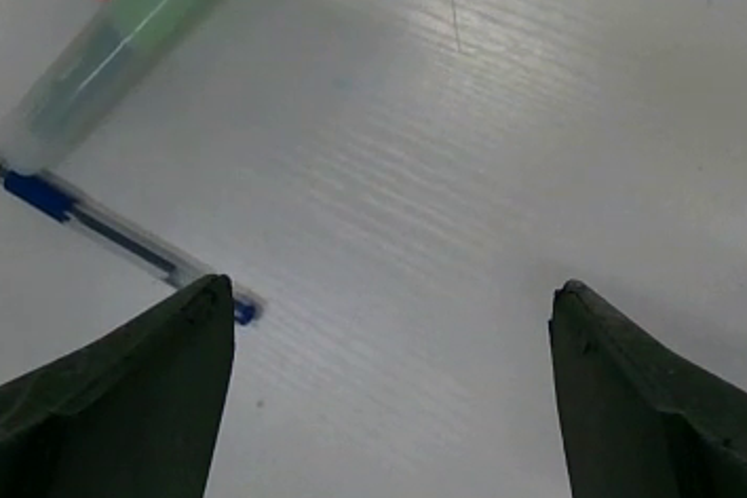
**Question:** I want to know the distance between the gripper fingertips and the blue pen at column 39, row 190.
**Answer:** 21.7 cm

